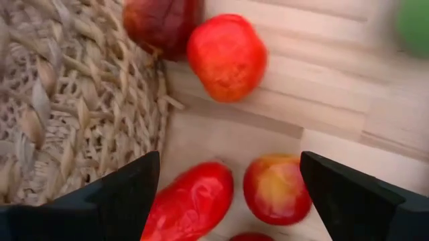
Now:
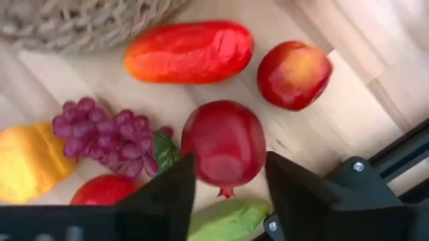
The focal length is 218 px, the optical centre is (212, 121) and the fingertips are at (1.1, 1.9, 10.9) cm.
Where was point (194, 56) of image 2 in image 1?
[180, 224]
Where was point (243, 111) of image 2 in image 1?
out of view
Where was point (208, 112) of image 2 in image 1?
out of view
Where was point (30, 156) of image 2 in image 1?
out of view
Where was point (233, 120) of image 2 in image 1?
out of view
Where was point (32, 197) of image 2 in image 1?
out of view
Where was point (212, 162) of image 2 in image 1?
out of view
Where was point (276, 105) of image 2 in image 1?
[275, 225]
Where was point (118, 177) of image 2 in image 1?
out of view
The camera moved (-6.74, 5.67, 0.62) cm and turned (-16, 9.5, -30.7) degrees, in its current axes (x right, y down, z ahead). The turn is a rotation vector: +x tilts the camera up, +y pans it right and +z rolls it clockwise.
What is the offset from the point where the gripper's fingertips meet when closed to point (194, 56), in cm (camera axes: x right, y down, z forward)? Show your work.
Same point in image 1: (180, 224)
Lens distortion: small
Corrected for the turn = (180, 224) rotated by (16, -9.5, 30.7) degrees = (115, 124)
Disparity in x = 115 − 194 = -79 px
Pixels from centre = 115 − 212 = -97 px
Depth = (focal length × move right − pixels from centre × move ahead) / disparity = (218 × (-6.74) − (-97) × 0.62) / (-79) = (-1469.32 − (-60.14)) / (-79) = -1409.18 / (-79) = 17.8 cm
Right of the camera = (x − centre x) × depth / focal length = (194 − 212) × 17.8 / 218 = -1.5 cm
Down from the camera = (y − centre y) × depth / focal length = (56 − 121) × 17.8 / 218 = -5.3 cm
From the fingertips = (right, down, depth) − fingertips = (-1.5, -5.3, 17.8) − (1.1, 1.9, 10.9) = (-2.6, -7.2, 6.9) cm
Would the fingertips close on that exact spot? no
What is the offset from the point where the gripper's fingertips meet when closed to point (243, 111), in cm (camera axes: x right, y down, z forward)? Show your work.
Same point in image 1: out of view, so can't triangulate
Depth by eye ≈ 18.6 cm
Right of the camera = (x − centre x) × depth / focal length = (243 − 212) × 18.6 / 218 = 2.6 cm
Down from the camera = (y − centre y) × depth / focal length = (111 − 121) × 18.6 / 218 = -0.9 cm
From the fingertips = (right, down, depth) − fingertips = (2.6, -0.9, 18.6) − (1.1, 1.9, 10.9) = (1.5, -2.8, 7.7) cm
Would the fingertips close on that exact spot? no
